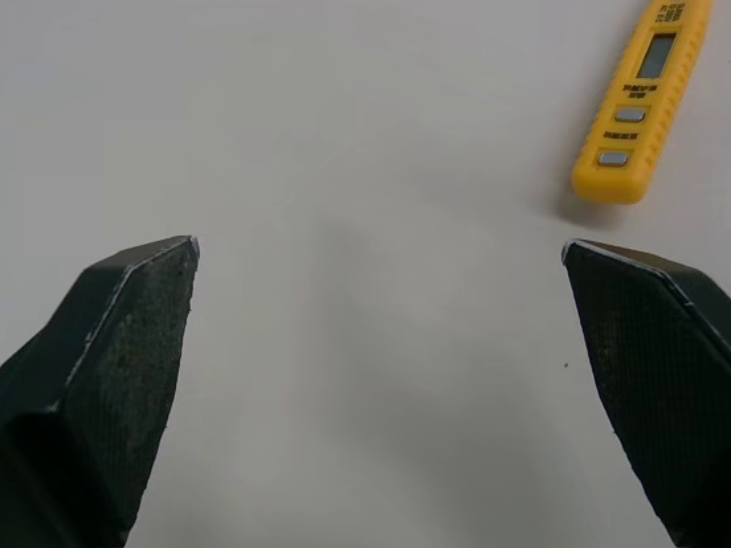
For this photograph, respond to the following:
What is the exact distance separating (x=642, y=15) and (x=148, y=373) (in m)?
0.18

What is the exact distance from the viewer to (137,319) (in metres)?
0.07

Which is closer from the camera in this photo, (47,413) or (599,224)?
(47,413)

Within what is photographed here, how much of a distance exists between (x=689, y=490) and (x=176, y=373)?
0.07m

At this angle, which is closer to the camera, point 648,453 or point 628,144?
point 648,453

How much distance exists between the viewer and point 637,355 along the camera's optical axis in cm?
7.5

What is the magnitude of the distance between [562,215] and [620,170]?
18mm

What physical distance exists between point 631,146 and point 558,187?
2.1cm

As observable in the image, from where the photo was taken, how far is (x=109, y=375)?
62 millimetres

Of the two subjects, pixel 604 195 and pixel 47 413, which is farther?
pixel 604 195

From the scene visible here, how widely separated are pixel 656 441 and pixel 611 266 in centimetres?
2.7

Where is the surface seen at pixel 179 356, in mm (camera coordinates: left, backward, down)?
(31, -87, 14)

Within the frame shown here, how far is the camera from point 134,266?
71mm

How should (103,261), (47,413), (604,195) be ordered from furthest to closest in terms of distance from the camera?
1. (604,195)
2. (103,261)
3. (47,413)

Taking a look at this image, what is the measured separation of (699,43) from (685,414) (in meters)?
0.14

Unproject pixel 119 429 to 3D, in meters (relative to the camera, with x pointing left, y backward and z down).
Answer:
(0.031, -0.064, 0.020)

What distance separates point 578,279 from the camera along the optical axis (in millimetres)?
95

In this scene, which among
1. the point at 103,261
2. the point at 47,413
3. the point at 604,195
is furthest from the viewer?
the point at 604,195

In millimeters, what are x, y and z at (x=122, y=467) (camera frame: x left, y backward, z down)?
(31, -65, 25)

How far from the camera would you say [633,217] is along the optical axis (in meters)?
0.14

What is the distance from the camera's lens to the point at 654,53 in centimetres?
15.4

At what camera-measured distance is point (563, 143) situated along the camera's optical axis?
0.511 feet

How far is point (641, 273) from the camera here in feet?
0.24
